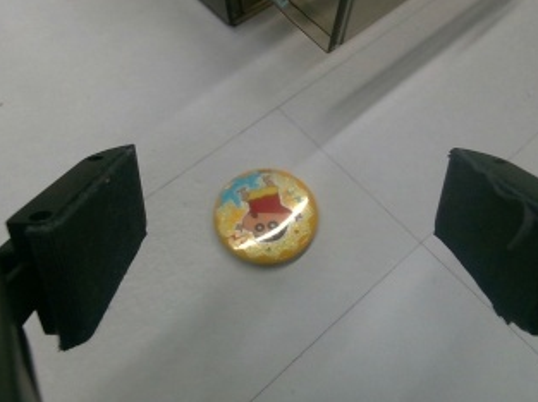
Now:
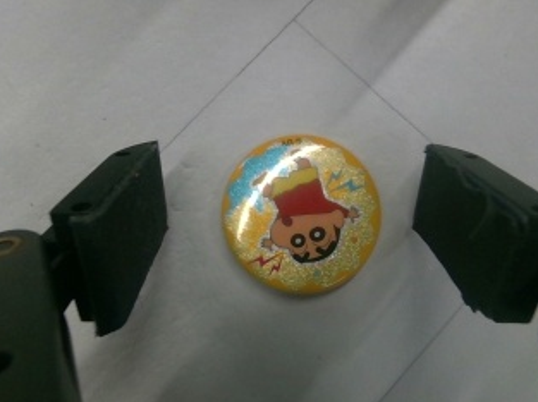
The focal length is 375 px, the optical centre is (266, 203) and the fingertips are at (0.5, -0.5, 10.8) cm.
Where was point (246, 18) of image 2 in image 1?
[248, 104]
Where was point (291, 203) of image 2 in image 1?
[258, 205]
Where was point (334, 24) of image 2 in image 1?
[302, 112]
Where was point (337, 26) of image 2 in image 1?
[304, 113]
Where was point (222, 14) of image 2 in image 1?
[234, 101]
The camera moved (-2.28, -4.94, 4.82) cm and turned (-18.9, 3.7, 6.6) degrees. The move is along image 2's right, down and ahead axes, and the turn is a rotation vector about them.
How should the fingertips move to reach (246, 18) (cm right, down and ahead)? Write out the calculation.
Match in image 1: (248, 104)
Lens distortion: small
With the camera's turn undone = (248, 104) rotated by (18.9, -3.7, -6.6) degrees = (197, -43)
Disparity in y = -43 - 18 = -61 px
Pixels from centre = -43 - 203 = -246 px
Depth = (focal length × move down - pixels from centre × move ahead) / disparity = (375 × (-4.94) - (-246) × 4.82) / (-61) = (-1852.5 - (-1185.72)) / (-61) = -666.78 / (-61) = 10.9 cm
Right of the camera = (x - centre x) × depth / focal length = (246 - 266) × 10.9 / 375 = -0.6 cm
Down from the camera = (y - centre y) × depth / focal length = (18 - 203) × 10.9 / 375 = -5.4 cm
Offset = (right, down, depth) - fingertips = (-0.6, -5.4, 10.9) - (0.5, -0.5, 10.8) = (-1.1, -4.9, 0.1) cm
Between the fingers? no
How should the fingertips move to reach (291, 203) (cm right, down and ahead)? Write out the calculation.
Match in image 1: (258, 205)
Lens distortion: small
With the camera's turn undone = (258, 205) rotated by (18.9, -3.7, -6.6) degrees = (225, 79)
Disparity in y = 79 - 203 = -124 px
Pixels from centre = 79 - 203 = -124 px
Depth = (focal length × move down - pixels from centre × move ahead) / disparity = (375 × (-4.94) - (-124) × 4.82) / (-124) = (-1852.5 - (-597.68)) / (-124) = -1254.82 / (-124) = 10.1 cm
Right of the camera = (x - centre x) × depth / focal length = (291 - 266) × 10.1 / 375 = 0.7 cm
Down from the camera = (y - centre y) × depth / focal length = (203 - 203) × 10.1 / 375 = 0.0 cm
Offset = (right, down, depth) - fingertips = (0.7, 0.0, 10.1) - (0.5, -0.5, 10.8) = (0.2, 0.5, -0.7) cm
Between the fingers? yes
